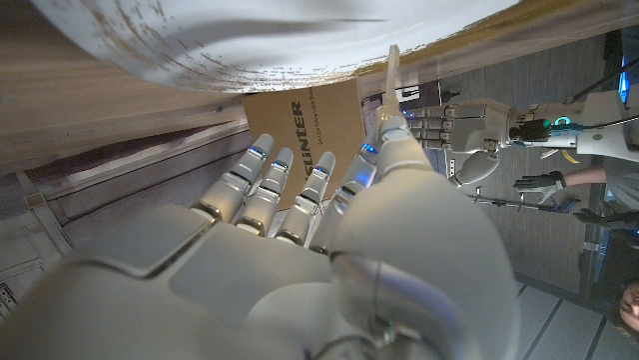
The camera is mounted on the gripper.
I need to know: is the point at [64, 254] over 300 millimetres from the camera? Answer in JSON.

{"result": true}

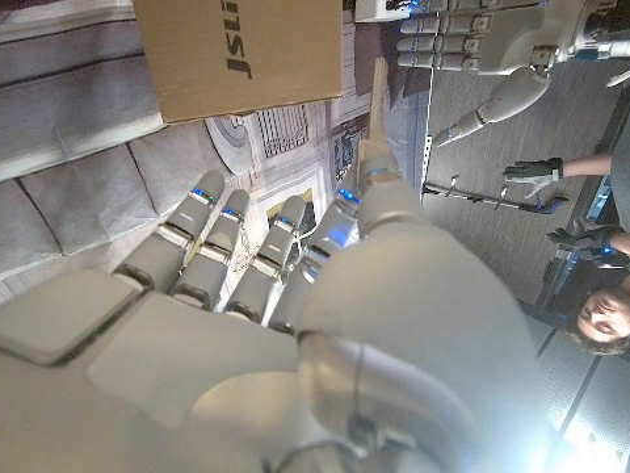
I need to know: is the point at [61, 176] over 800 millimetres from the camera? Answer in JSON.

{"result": false}

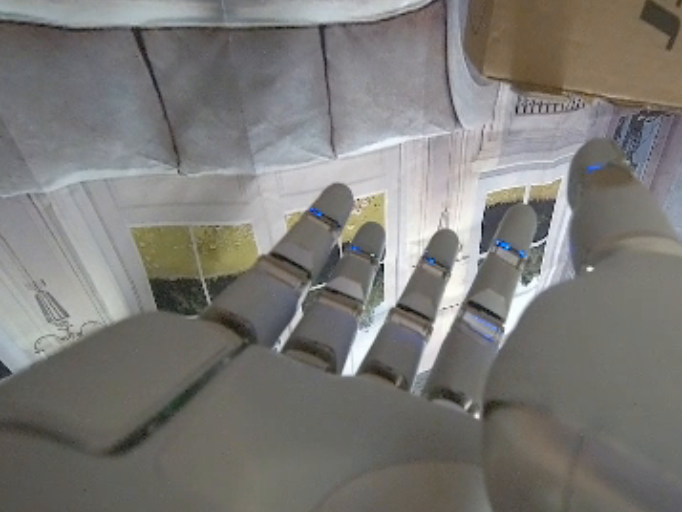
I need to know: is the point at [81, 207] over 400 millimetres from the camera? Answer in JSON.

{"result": true}

